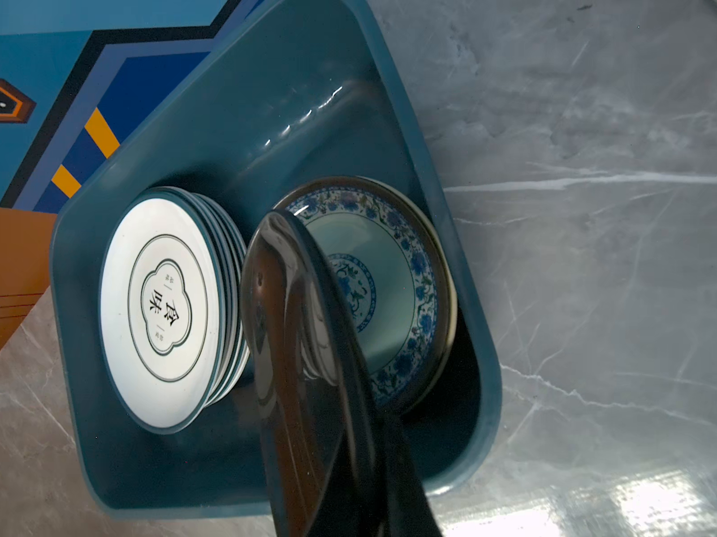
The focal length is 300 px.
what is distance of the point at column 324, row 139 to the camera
About 23.0 centimeters from the camera.
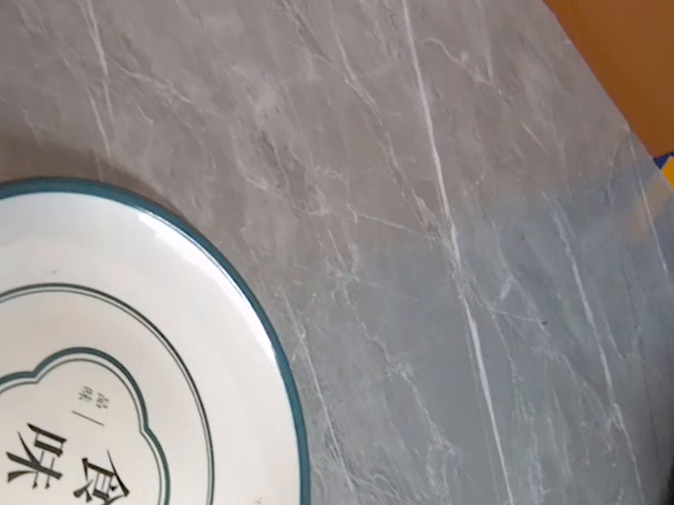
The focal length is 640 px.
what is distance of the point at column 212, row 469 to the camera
About 23.3 centimeters from the camera.
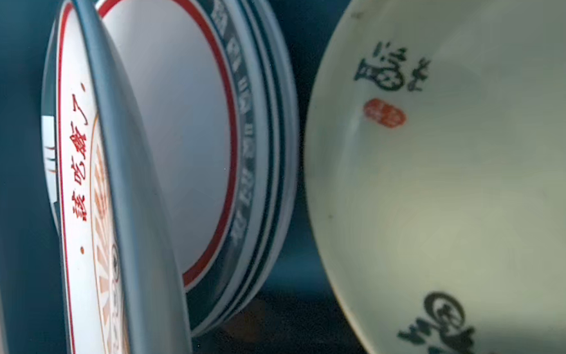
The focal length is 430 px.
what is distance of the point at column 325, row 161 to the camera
About 15.2 centimeters from the camera.
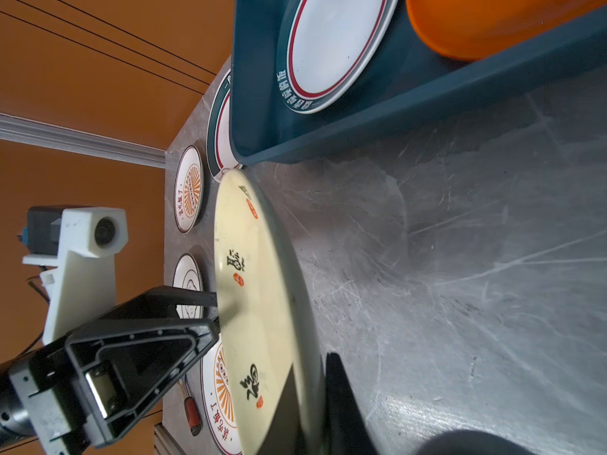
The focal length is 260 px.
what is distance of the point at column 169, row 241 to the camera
About 72.1 centimeters from the camera.
